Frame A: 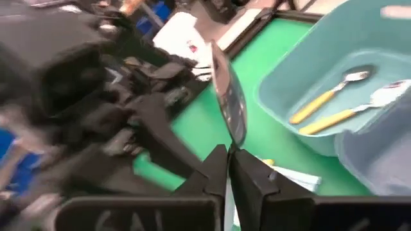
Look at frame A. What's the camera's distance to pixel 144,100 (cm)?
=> 16.0 cm
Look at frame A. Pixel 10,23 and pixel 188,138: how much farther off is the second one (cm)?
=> 53.3 cm
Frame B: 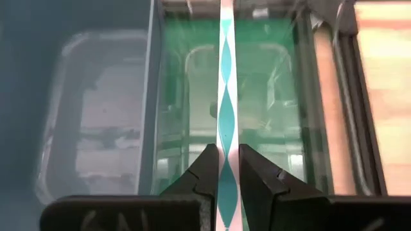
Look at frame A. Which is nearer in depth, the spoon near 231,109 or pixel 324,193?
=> The spoon near 231,109
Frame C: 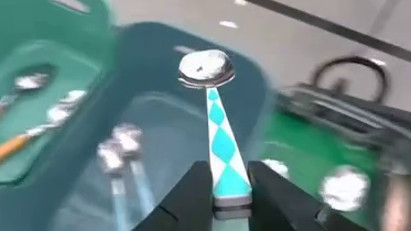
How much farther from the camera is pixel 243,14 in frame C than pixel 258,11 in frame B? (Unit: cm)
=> 147.7 cm
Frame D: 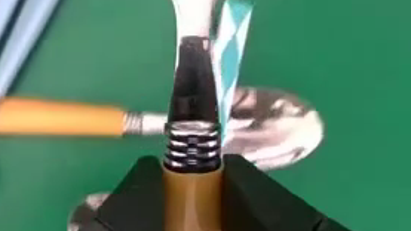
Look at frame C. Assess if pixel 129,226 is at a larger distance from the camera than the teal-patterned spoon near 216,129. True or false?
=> True
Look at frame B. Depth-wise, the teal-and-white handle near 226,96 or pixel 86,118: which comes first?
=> The teal-and-white handle near 226,96
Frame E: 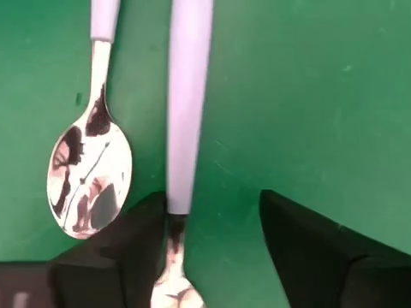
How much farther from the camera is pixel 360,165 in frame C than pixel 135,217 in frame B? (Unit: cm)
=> 41.8 cm
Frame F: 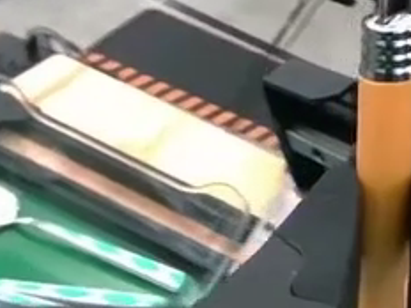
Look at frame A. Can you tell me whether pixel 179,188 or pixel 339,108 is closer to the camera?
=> Pixel 179,188
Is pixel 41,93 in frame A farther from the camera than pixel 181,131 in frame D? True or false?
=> True
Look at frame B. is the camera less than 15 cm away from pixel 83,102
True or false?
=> False
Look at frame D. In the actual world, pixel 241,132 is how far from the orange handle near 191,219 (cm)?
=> 14.7 cm
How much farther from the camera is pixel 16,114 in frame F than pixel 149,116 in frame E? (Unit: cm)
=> 48.6 cm
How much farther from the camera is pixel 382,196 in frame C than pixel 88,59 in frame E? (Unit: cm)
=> 34.3 cm
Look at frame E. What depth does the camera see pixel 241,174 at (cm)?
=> 9.9 cm
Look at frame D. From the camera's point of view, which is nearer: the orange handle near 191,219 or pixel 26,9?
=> The orange handle near 191,219
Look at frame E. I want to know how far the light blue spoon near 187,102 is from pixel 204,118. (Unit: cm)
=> 1.1 cm
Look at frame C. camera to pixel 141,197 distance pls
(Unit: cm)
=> 41.2 cm
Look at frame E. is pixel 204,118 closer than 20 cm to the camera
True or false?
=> True
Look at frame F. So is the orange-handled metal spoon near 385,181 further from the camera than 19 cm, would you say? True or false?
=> False
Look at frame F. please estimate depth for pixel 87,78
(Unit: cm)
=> 66.5 cm
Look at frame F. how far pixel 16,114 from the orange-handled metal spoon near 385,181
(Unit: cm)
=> 52.8 cm
